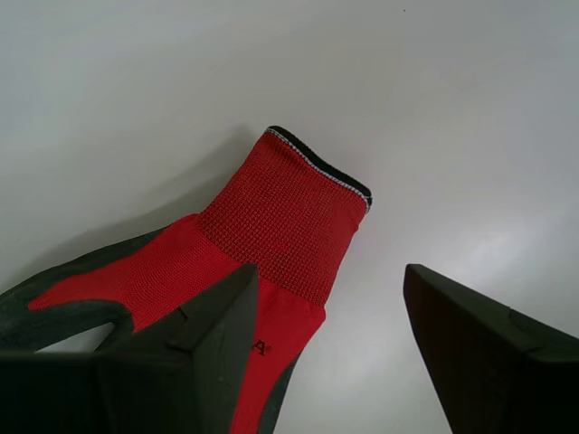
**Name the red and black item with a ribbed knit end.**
A work glove

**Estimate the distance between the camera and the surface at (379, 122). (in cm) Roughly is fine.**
26

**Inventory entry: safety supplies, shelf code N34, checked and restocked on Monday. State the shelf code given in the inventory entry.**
N34

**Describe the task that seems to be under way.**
Picking up a glove

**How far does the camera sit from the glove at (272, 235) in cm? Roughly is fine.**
18

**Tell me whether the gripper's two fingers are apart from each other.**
Yes, there is a gap between the two fingers.

